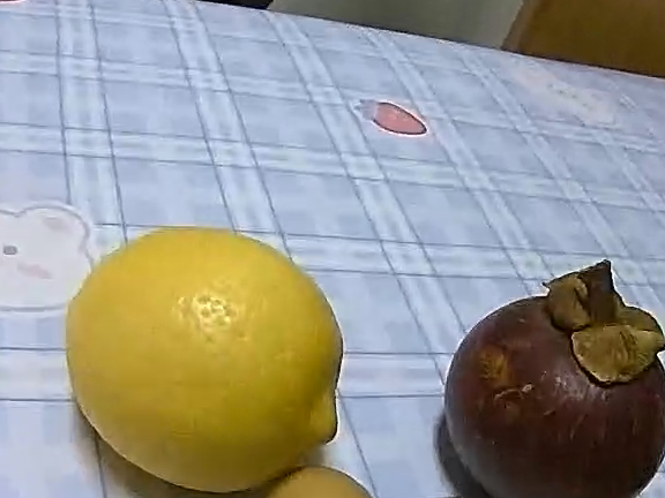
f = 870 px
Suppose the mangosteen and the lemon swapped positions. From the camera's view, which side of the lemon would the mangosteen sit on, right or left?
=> left
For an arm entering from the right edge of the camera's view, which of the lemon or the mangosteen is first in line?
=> the mangosteen
